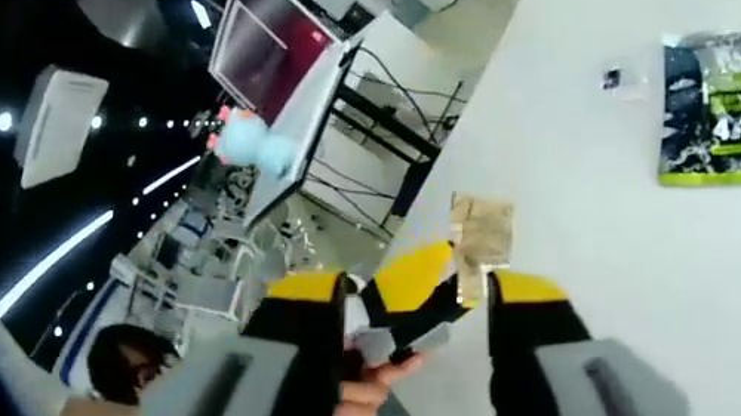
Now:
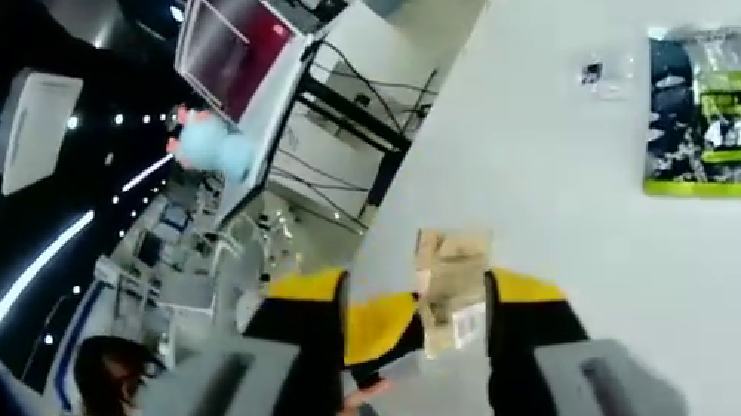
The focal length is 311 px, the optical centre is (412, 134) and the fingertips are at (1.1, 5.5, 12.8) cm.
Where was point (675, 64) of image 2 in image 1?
[686, 68]
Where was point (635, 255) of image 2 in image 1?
[649, 242]
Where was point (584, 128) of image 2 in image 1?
[605, 128]
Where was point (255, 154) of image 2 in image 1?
[295, 152]
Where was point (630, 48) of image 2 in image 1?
[646, 54]
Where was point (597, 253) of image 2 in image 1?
[615, 243]
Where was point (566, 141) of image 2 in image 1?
[589, 140]
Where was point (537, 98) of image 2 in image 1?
[562, 102]
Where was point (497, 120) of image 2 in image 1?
[525, 122]
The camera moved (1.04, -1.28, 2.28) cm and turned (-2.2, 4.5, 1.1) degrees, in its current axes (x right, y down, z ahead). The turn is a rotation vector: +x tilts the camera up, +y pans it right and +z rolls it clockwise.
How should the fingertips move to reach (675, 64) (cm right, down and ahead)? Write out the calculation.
Same point in image 1: (686, 68)
Lens distortion: too large to triangulate
Depth ≈ 18.0 cm
Right of the camera ≈ 21.2 cm
Down from the camera ≈ -5.7 cm
From the fingertips = (right, down, depth) − fingertips = (21.2, -5.7, 18.0) − (1.1, 5.5, 12.8) = (20.1, -11.2, 5.2) cm
If I closed now, would that point be between the fingertips? no
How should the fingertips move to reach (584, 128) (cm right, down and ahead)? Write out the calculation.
Same point in image 1: (605, 128)
Lens distortion: significant, but it mostly cancels in the depth
Corrected for the turn = (605, 128) rotated by (2.2, -4.5, -1.1) degrees = (573, 113)
Disparity in y = 113 − 128 = -15 px
Pixels from centre = 113 − 134 = -21 px
Depth = (focal length × move down − pixels from centre × move ahead) ÷ disparity = (311 × (-1.28) − (-21) × 2.28) ÷ (-15) = (-398.08 − (-47.88)) ÷ (-15) = -350.2 ÷ (-15) = 23.3 cm
Right of the camera ≈ 14.4 cm
Down from the camera ≈ -0.6 cm
From the fingertips = (right, down, depth) − fingertips = (14.4, -0.6, 23.3) − (1.1, 5.5, 12.8) = (13.3, -6.1, 10.5) cm
If I closed now, would that point be between the fingertips? no
